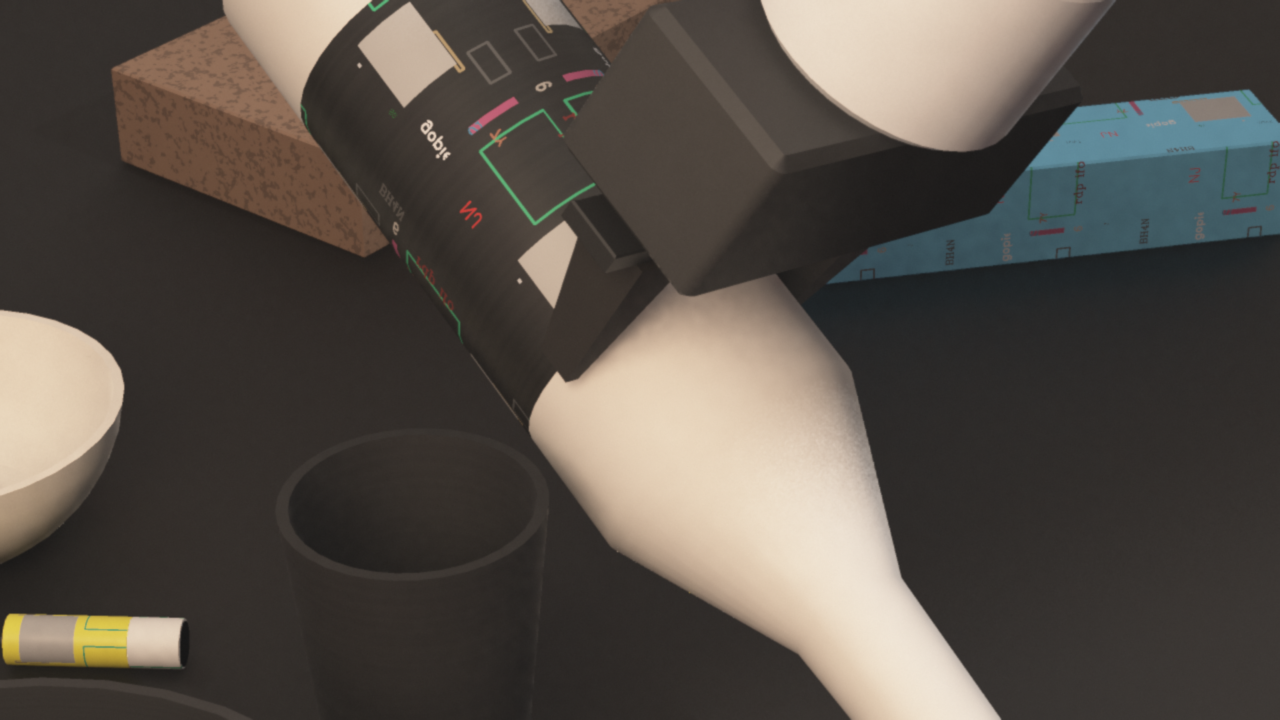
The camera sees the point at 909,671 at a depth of 0.701 meters.
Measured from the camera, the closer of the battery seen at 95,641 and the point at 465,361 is the battery seen at 95,641.
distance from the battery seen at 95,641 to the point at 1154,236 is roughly 0.408 meters
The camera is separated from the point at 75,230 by 1.033 meters.
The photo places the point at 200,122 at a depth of 1.039 meters.
